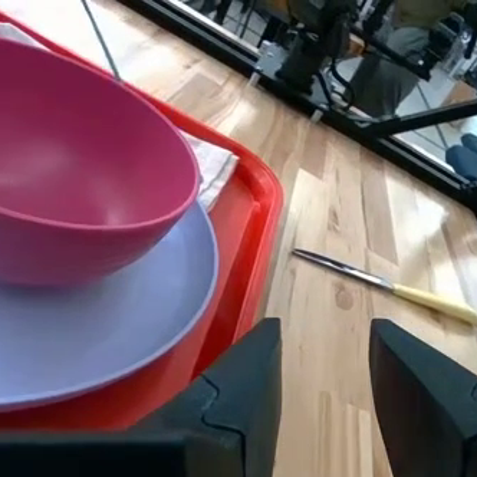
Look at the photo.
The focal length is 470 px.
Along the approach direction, how far must the gripper still advance to reach the pale napkin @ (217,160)? Measure in centimeters. Tell me briefly.
35.8 centimetres from the fingertips.
lateral delta fingertips to the pale napkin
Measure in centimeters. Tell me briefly.
Maybe 8.0 centimetres to the left.
